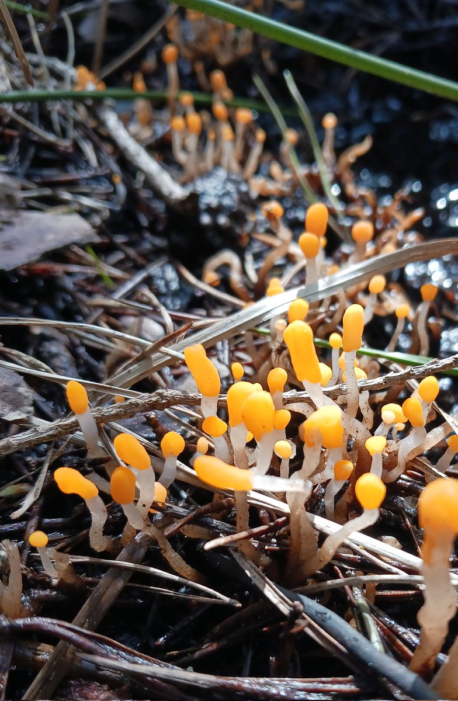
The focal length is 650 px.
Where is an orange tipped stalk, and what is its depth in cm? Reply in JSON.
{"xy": [91, 502], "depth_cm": 9.6}
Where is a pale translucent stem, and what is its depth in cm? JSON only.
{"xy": [434, 604], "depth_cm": 8.2}
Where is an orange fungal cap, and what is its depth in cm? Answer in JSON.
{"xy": [302, 351], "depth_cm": 9.9}
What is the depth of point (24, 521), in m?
0.108
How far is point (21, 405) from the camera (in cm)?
11.4
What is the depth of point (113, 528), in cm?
11.0
